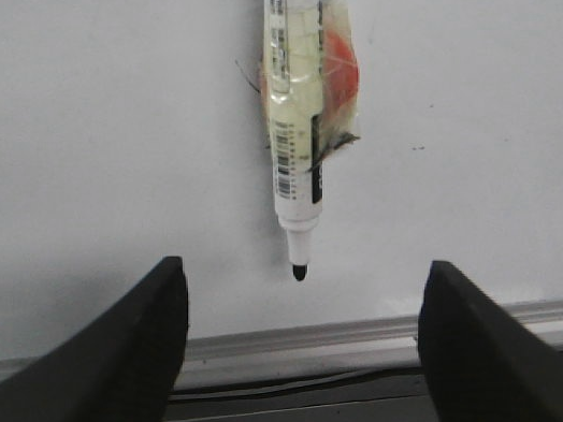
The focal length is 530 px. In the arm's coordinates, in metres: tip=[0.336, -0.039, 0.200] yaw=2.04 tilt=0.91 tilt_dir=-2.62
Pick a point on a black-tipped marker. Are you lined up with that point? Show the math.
Black-tipped marker: pixel (299, 270)
Where the gripper would land if lowered straight down: (312, 372)
Error right in the picture ≈ -0.004 m
Error up in the picture ≈ 0.021 m
Picture right, in the arm's axes = (cos(yaw), sin(yaw)) = (cos(2.04), sin(2.04)) = (-0.452, 0.892)
Picture up, in the arm's axes = (-sin(yaw), cos(yaw)) = (-0.892, -0.452)
Move = error right × picture right + error up × picture up = -0.004 × (-0.452, 0.892) + 0.021 × (-0.892, -0.452) = (-0.017, -0.013) m
New position = tip + move = (0.336, -0.039) + (-0.017, -0.013) = (0.319, -0.052) m
Distance to move = √((-0.017)² + (-0.013)²) = 0.021 m
Lined up (within 0.02 m)? 0.021 ≥ 0.02, so no
